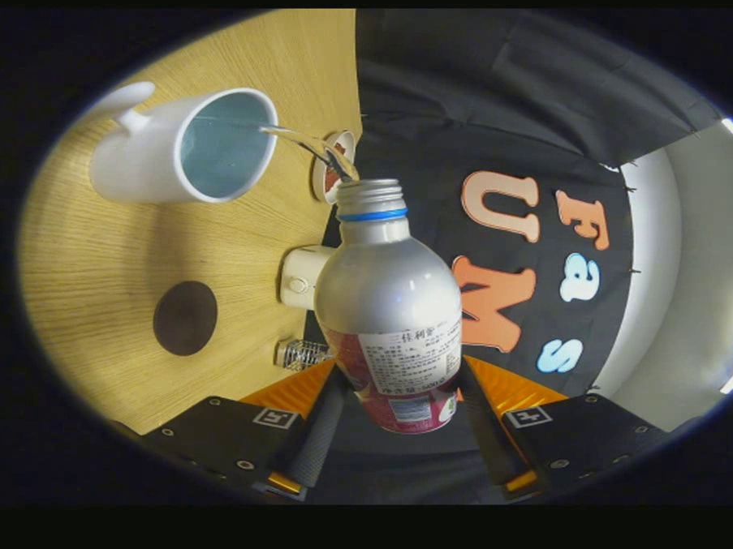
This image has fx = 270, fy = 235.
Q: Suppose the left side of the image were blacked out. Would the dark round coaster @ 188,310 be hidden?
A: yes
Q: Is the dark round coaster @ 188,310 lost if only the left half of the frame is kept?
A: no
